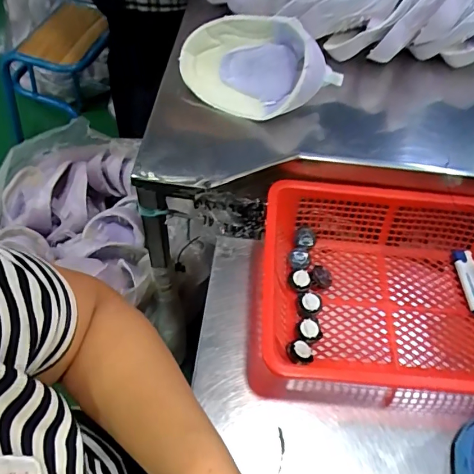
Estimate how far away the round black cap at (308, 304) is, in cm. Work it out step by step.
Opposite edges: (309, 291), (309, 316)
Real size ≈ 2.8 cm
Size in pixels = 316 − 291 = 25 px
Focal length ≈ 440 px
Depth = focal length × real size ÷ size in pixels = 440 × 2.8 ÷ 25 = 49.3 cm
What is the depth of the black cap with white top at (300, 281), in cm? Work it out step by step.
Opposite edges: (287, 280), (311, 280)
Real size ≈ 2.7 cm
Size in pixels = 311 − 287 = 24 px
Depth = focal length × real size ÷ size in pixels = 440 × 2.7 ÷ 24 = 49.5 cm
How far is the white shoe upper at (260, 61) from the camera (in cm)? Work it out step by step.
Opposite edges: (181, 74), (343, 74)
Real size ≈ 25.0 cm
Size in pixels = 343 − 181 = 162 px
Depth = focal length × real size ÷ size in pixels = 440 × 25.0 ÷ 162 = 67.9 cm
